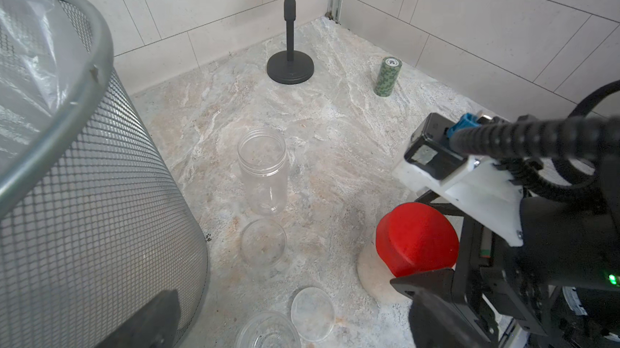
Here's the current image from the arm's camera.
**Question:** To push the red-lidded jar at (417, 244) out of the shot without it ever being centred, should the camera turn left or right?
**Answer:** Left.

**Question:** Scanning this image left to right, as in English, would you reach the red-lidded jar at (417, 244) before or after the centre?
**Answer:** After.

**Question:** Should the gripper head left in the camera's view if it wants to get sideways closer to the moldy rice at (369, 272)?
**Answer:** No.

